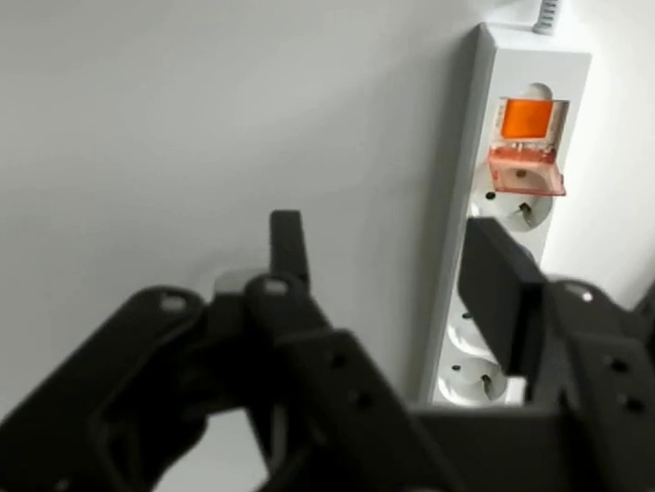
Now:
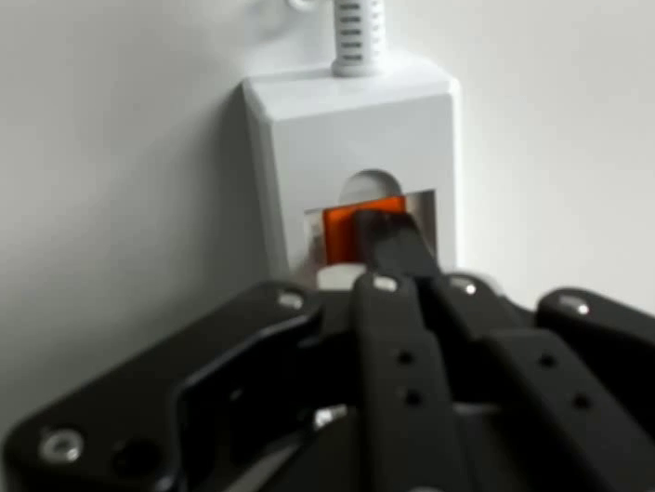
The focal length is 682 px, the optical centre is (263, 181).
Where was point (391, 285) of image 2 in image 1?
on the gripper
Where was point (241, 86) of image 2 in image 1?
[479, 26]
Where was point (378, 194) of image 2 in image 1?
[539, 97]
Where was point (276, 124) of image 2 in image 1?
[497, 50]
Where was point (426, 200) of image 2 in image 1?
[564, 105]
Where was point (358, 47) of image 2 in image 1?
[550, 20]
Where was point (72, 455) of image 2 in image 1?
on the gripper
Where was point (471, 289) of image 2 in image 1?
on the gripper
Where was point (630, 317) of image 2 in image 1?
on the gripper
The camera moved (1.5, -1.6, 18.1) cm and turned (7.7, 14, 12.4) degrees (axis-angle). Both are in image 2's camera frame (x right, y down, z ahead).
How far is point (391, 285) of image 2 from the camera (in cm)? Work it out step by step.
Same point in image 1: it moves with the camera, so can't triangulate
Estimated depth ≈ 12.6 cm
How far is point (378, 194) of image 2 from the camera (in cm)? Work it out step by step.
Same point in image 1: (539, 97)
Lens distortion: small
With the camera's turn undone = (539, 97) rotated by (-7.7, -14, -12.4) degrees = (346, 155)
Disparity in y = 155 − 194 = -39 px
Pixels from centre = 155 − 181 = -26 px
Depth = (focal length × move down − pixels from centre × move ahead) / disparity = (682 × (-1.6) − (-26) × 18.1) / (-39) = (-1091.2 − (-470.6)) / (-39) = -620.6 / (-39) = 15.9 cm
